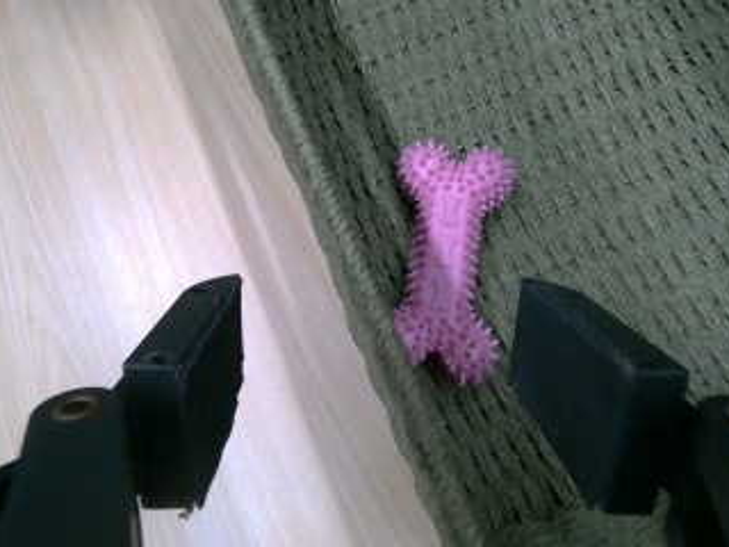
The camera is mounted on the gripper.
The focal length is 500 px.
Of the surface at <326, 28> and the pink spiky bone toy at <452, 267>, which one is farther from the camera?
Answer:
The surface at <326, 28>
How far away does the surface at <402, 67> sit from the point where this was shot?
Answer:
29.0 centimeters
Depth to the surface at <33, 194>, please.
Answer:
28.3 centimeters
